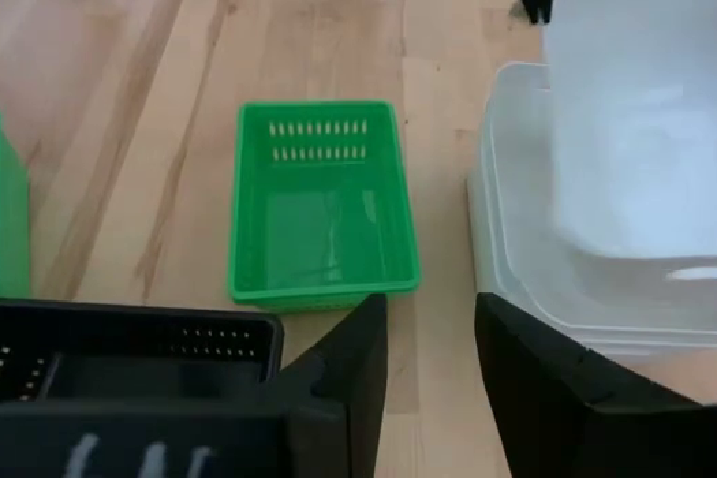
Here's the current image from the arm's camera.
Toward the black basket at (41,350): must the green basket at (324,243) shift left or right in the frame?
Left
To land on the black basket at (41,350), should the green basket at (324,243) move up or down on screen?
Down
